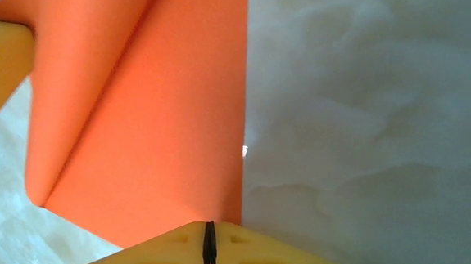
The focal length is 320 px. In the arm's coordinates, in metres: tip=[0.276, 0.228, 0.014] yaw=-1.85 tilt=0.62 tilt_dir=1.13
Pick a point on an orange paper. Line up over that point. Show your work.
Orange paper: pixel (133, 2)
Where the gripper would land: (220, 228)
Offset right in the picture ≈ -0.018 m
Offset up in the picture ≈ 0.064 m
Picture right, in the arm's axes = (cos(yaw), sin(yaw)) = (cos(-1.85), sin(-1.85)) = (-0.276, -0.961)
Picture up, in the arm's axes = (-sin(yaw), cos(yaw)) = (0.961, -0.276)
Move = offset right × picture right + offset up × picture up = -0.018 × (-0.276, -0.961) + 0.064 × (0.961, -0.276) = (0.066, 0.000) m
Goal = tip + move = (0.276, 0.228) + (0.066, 0.000) = (0.342, 0.228) m
Length of the move = √(0.066² + 0.000²) = 0.066 m
Lined up before moving (within 0.02 m)? 0.066 ≥ 0.02, so no
